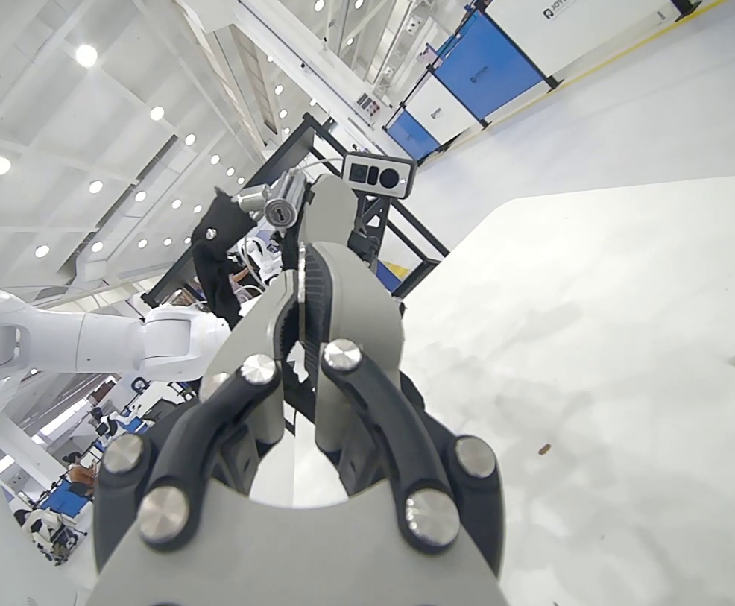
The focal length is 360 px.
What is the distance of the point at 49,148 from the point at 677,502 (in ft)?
16.84

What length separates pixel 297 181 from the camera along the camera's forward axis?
0.21 metres

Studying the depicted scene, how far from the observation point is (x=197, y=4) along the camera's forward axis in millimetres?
2909

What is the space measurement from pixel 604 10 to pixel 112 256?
723.6cm

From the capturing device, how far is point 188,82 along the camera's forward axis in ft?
14.13

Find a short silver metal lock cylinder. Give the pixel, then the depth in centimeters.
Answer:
(280, 203), 19.0 centimeters

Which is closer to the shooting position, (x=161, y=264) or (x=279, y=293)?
(x=279, y=293)

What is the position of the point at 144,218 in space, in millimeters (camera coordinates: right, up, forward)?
(-3935, 1470, 5606)

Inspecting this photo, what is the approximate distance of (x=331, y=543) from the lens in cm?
5.8

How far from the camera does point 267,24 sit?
339.7 cm

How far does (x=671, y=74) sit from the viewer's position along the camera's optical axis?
2.00 meters

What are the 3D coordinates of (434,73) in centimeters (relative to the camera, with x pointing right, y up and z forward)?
(88.3, 303.1, 450.1)

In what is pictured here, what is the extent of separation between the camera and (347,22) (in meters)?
5.33

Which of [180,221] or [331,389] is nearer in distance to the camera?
[331,389]

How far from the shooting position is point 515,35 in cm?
352.8

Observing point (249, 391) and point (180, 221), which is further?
point (180, 221)

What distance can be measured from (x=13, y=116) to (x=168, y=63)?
1895 millimetres

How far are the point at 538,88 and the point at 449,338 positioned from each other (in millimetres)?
4644
